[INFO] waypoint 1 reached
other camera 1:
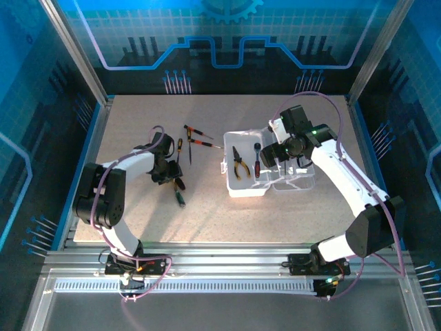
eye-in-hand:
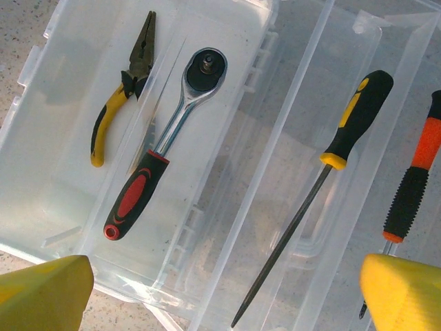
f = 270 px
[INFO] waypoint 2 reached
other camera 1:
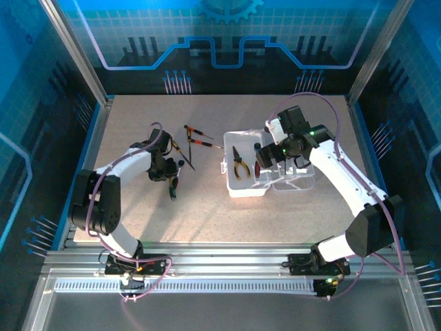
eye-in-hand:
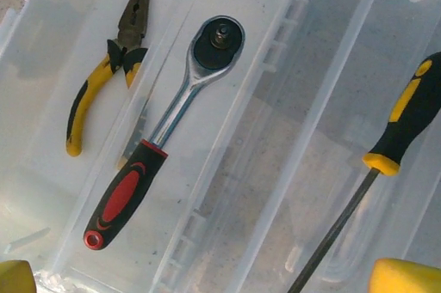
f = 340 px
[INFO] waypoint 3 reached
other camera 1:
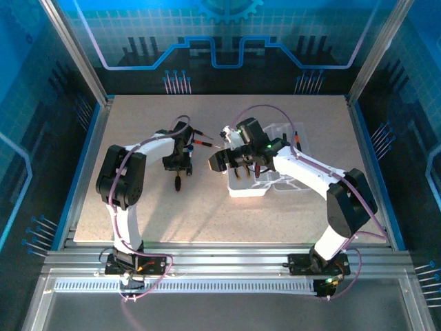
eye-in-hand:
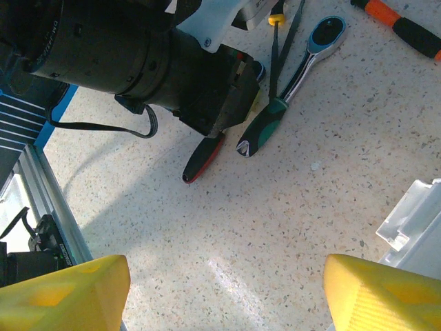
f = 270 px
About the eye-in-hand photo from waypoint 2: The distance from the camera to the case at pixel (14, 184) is 27.3 cm.
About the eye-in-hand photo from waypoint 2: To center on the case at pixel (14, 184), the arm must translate left.
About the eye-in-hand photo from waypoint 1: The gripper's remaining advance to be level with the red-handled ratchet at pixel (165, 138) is 10.9 cm.
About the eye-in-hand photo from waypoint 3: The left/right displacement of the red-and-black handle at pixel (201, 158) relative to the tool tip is 2.4 cm to the left.
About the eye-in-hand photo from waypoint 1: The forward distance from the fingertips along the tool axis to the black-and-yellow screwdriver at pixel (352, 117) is 8.4 cm.
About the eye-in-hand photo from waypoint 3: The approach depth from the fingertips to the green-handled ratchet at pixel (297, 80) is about 20.0 cm.
